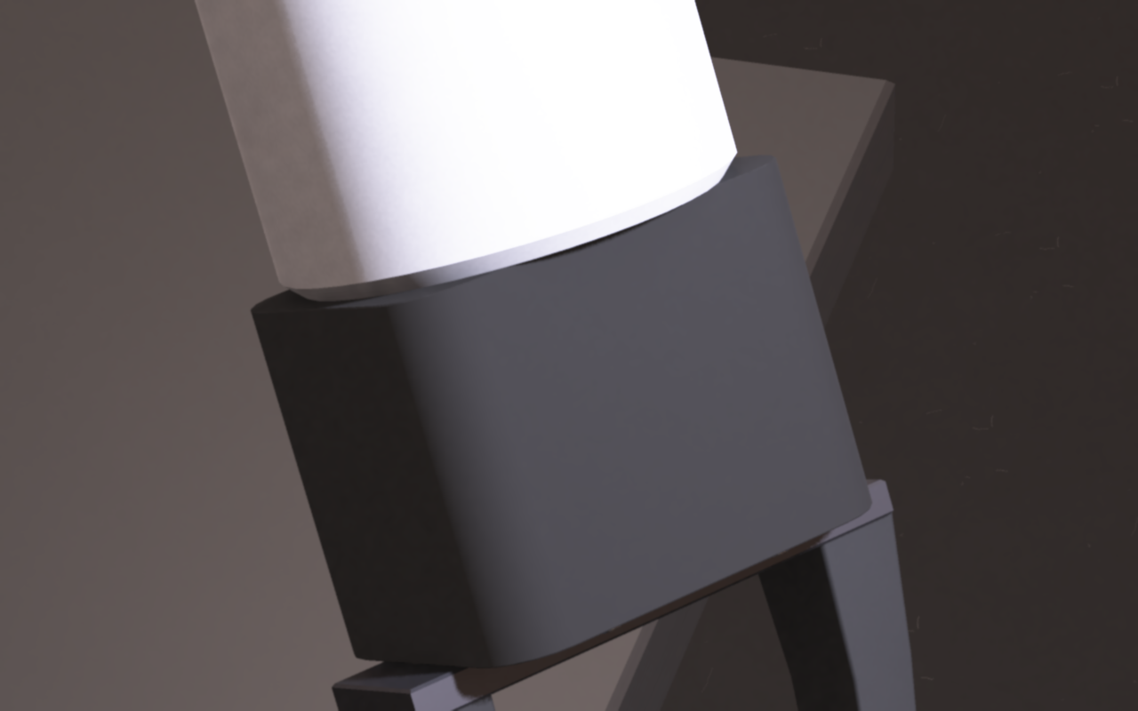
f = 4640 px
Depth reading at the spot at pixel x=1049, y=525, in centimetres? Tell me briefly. 256.5 cm or so.
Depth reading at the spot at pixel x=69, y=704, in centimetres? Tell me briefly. 99.1 cm or so.
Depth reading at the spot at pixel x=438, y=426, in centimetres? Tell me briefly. 69.4 cm or so.
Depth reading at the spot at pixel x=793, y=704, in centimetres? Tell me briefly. 244.0 cm or so.
